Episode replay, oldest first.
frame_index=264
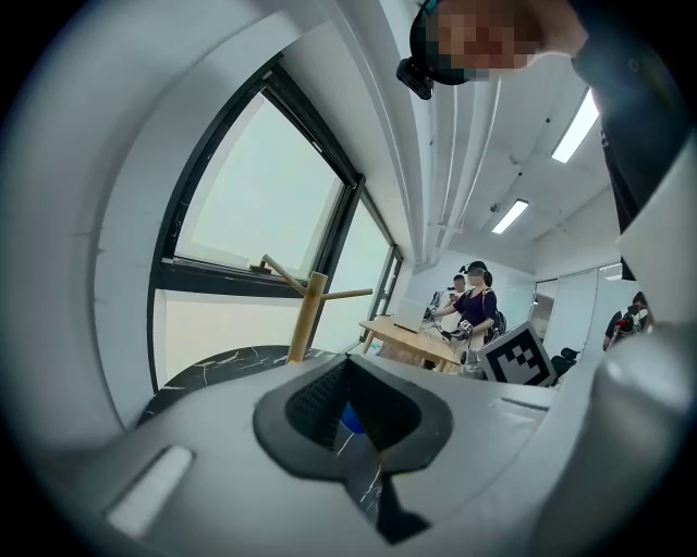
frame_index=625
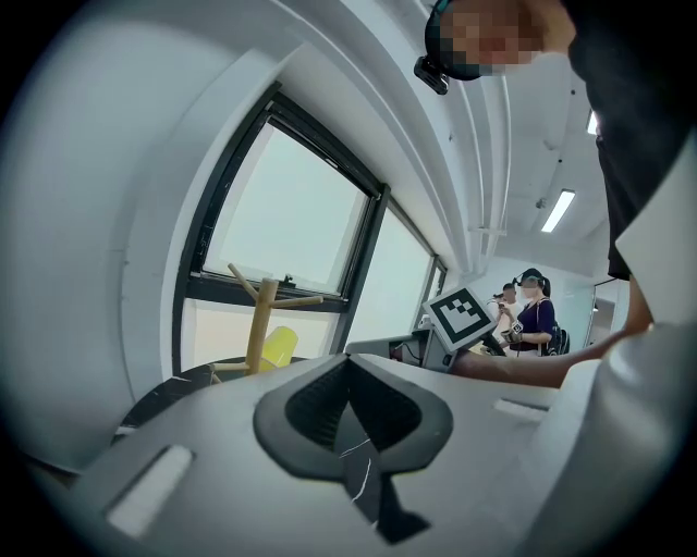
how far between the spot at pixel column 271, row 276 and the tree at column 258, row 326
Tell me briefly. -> Approximately 64 centimetres.
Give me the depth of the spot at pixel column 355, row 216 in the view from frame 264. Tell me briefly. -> 138 centimetres from the camera.
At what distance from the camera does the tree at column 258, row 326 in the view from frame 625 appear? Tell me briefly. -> About 19 centimetres.
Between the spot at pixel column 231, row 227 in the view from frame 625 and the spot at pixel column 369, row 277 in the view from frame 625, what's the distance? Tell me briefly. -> Roughly 99 centimetres in a straight line.
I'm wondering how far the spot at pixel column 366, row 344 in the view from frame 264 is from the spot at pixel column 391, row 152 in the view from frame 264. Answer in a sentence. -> My estimate is 136 centimetres.
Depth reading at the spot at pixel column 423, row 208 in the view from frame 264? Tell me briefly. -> Depth: 166 centimetres.
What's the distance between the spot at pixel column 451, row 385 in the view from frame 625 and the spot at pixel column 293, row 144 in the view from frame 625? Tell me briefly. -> Roughly 97 centimetres.
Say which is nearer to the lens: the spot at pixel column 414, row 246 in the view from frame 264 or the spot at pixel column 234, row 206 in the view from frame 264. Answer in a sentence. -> The spot at pixel column 234, row 206 in the view from frame 264 is nearer.
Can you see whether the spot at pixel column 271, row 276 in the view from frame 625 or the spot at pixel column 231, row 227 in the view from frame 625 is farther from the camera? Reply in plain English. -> The spot at pixel column 271, row 276 in the view from frame 625.
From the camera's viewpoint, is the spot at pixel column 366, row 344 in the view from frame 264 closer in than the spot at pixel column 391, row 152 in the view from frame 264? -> No
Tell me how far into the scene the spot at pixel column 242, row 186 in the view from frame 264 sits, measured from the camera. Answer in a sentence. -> It's roughly 55 centimetres from the lens.
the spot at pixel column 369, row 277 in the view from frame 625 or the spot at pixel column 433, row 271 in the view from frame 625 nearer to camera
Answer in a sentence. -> I'd say the spot at pixel column 369, row 277 in the view from frame 625.
